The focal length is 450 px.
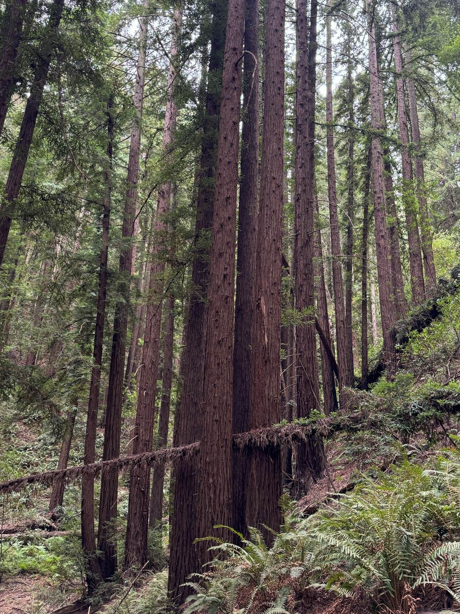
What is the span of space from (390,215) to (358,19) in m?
7.24

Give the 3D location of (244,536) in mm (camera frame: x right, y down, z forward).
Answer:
(233, 3429, 7155)

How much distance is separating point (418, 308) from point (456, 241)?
491 centimetres

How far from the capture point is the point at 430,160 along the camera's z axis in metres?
21.0

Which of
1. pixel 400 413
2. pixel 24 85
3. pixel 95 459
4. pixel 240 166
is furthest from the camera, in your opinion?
pixel 95 459

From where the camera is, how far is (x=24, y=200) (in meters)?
8.49

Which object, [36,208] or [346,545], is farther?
[36,208]

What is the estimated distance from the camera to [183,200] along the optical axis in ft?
48.2

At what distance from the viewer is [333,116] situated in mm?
18965

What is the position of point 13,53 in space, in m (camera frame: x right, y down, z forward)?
(-3.57, -4.19, 7.30)

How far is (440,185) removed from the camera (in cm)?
2518

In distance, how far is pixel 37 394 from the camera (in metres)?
8.01

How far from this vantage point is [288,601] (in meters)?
3.86

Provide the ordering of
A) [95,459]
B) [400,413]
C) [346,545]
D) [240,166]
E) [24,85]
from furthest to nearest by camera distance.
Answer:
[95,459] > [240,166] > [24,85] > [400,413] > [346,545]

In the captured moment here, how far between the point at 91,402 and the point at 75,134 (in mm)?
6623

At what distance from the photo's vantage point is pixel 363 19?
16740mm

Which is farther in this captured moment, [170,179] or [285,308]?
[285,308]

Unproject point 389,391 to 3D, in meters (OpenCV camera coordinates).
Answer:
(2.50, 1.30, 7.14)

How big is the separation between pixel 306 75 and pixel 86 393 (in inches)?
396

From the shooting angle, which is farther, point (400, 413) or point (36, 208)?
point (36, 208)

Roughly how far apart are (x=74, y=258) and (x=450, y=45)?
1458cm

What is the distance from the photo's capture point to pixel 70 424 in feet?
39.8

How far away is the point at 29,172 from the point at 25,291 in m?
7.19
